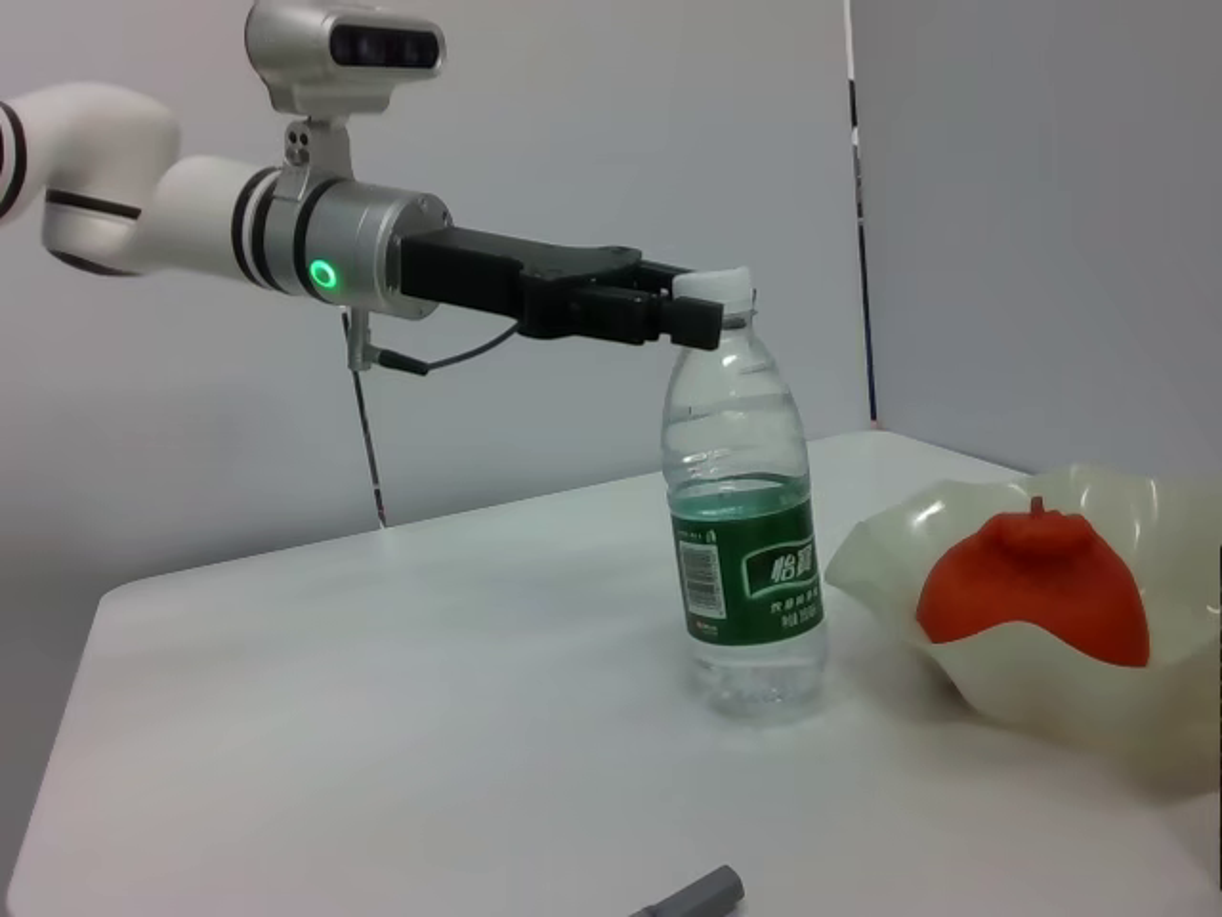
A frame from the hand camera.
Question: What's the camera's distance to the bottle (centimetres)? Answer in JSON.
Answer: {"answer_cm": 46.4}

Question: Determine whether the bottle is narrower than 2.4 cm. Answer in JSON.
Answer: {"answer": false}

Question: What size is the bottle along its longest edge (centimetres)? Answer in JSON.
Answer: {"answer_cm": 18.6}

